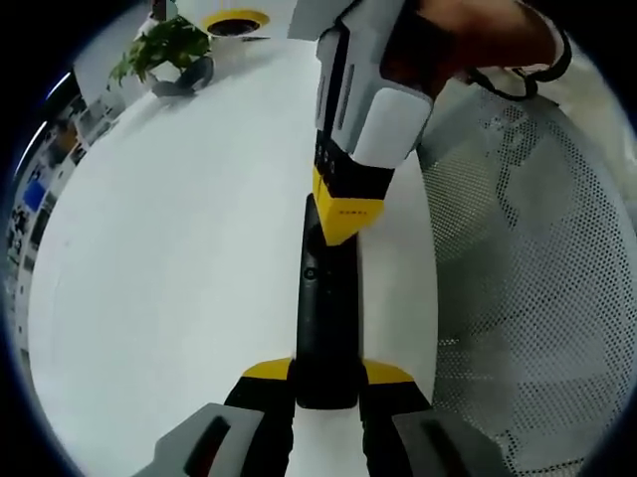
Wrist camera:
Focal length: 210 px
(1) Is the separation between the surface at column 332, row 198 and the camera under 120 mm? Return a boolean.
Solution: True
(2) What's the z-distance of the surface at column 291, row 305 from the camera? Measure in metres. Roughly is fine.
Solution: 0.14
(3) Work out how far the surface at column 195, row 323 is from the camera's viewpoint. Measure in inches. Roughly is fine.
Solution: 5
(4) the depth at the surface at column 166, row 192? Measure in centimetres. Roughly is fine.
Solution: 18
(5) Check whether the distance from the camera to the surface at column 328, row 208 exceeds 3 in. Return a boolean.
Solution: True
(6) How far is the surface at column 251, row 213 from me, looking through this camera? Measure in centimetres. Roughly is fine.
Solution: 17
